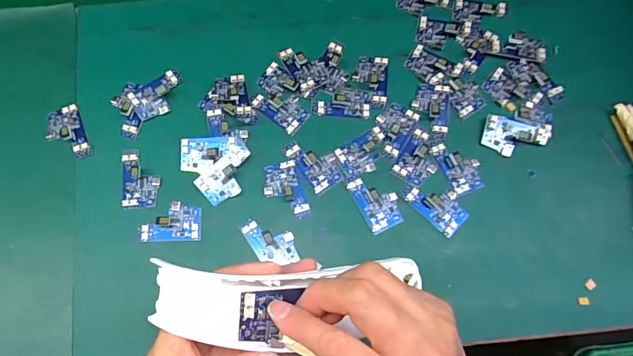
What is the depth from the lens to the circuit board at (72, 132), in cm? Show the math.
Opposite edges: (64, 106), (81, 158)
Real size across the view ≈ 5.5 cm
Apparent size = sqrt((81 - 64)^2 + (158 - 106)^2) = 55 px
Focal length ≈ 420 px
Distance from the camera = focal length * real size / apparent size = 420 * 5.5 / 55 = 42.0 cm
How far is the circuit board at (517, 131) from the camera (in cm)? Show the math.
Opposite edges: (481, 132), (547, 144)
Real size across the view ≈ 6.6 cm
Apparent size = sqrt((547 - 481)^2 + (144 - 132)^2) = 67 px
Distance from the camera = focal length * real size / apparent size = 420 * 6.6 / 67 = 41.4 cm
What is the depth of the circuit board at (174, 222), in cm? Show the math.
Opposite edges: (138, 227), (202, 227)
Real size across the view ≈ 5.9 cm
Apparent size = 202 - 138 = 64 px
Distance from the camera = focal length * real size / apparent size = 420 * 5.9 / 64 = 38.7 cm
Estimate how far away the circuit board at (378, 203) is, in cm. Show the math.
Opposite edges: (357, 178), (387, 230)
Real size across the view ≈ 5.6 cm
Apparent size = sqrt((387 - 357)^2 + (230 - 178)^2) = 60 px
Distance from the camera = focal length * real size / apparent size = 420 * 5.6 / 60 = 39.2 cm
